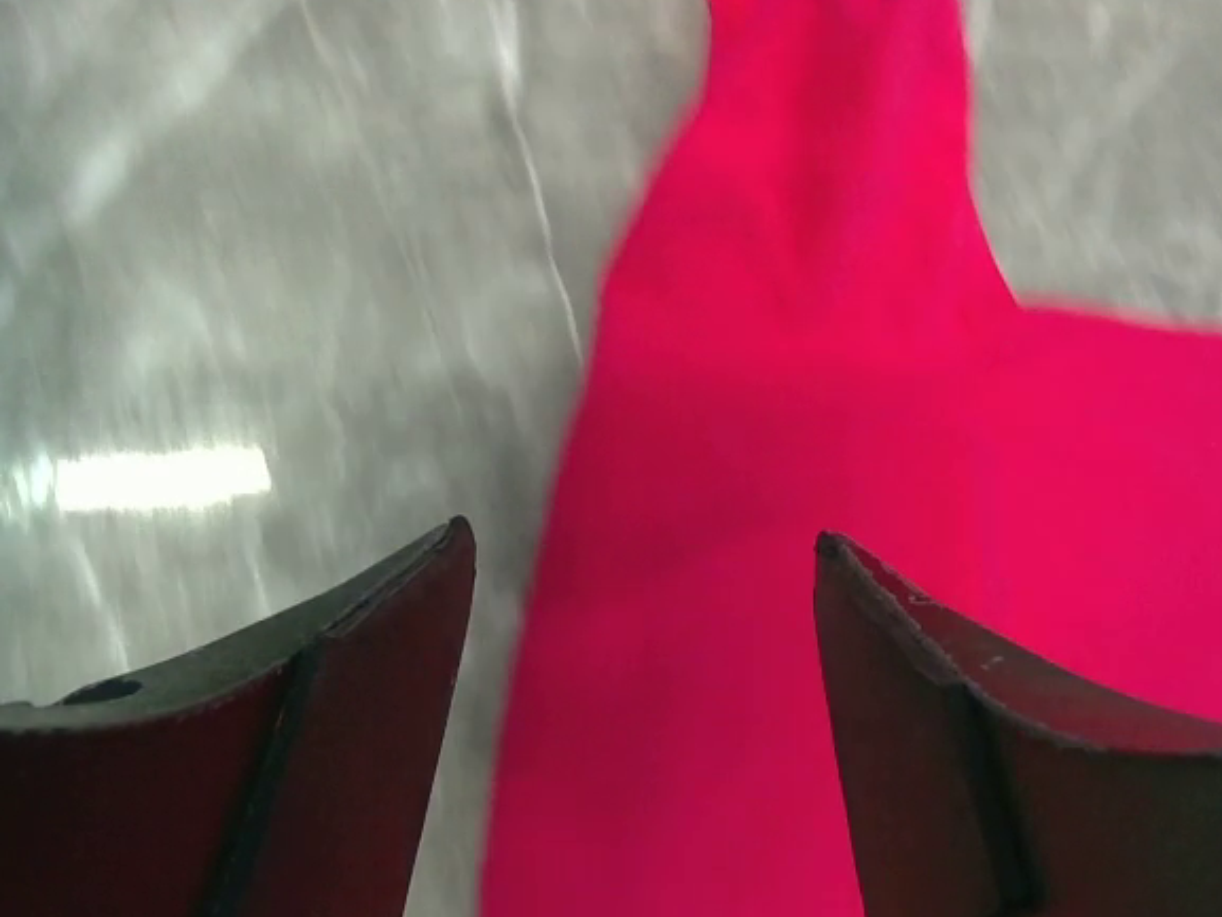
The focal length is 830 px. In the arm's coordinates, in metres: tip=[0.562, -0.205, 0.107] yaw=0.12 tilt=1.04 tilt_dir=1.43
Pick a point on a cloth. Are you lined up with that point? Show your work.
Cloth: pixel (1127, 494)
Where the gripper would land if lowered straight down: (530, 540)
Gap right in the image ≈ 0.226 m
Gap up in the image ≈ 0.019 m
Image right, in the arm's axes = (cos(yaw), sin(yaw)) = (cos(0.12), sin(0.12)) = (0.993, 0.120)
Image up, in the arm's axes = (-sin(yaw), cos(yaw)) = (-0.120, 0.993)
Move = gap right × image right + gap up × image up = 0.226 × (0.993, 0.120) + 0.019 × (-0.120, 0.993) = (0.222, 0.046) m
Goal = tip + move = (0.562, -0.205) + (0.222, 0.046) = (0.784, -0.159) m
Length of the move = √(0.222² + 0.046²) = 0.227 m
Lined up (within 0.02 m)? 0.227 ≥ 0.02, so no
